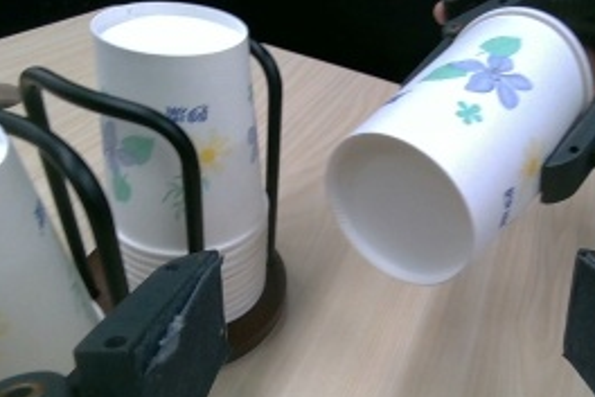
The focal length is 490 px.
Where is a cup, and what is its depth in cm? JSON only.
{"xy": [433, 168], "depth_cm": 13.4}
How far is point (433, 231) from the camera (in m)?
0.15
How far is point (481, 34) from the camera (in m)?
0.17
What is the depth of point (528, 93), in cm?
15.3
